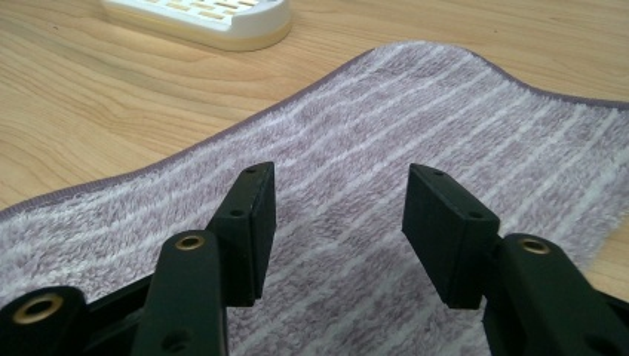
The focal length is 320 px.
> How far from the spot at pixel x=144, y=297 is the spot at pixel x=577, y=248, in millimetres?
They're about 155 mm apart.
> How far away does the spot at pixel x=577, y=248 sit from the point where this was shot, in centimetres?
Looks like 12.9 cm.
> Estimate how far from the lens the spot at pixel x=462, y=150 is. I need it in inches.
The spot at pixel x=462, y=150 sits about 6.4 in away.
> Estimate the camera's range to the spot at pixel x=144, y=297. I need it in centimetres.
Around 6.7 cm.
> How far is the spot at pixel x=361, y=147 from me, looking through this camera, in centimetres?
Maybe 16.4 cm.
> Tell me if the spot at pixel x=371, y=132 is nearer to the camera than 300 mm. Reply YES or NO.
YES
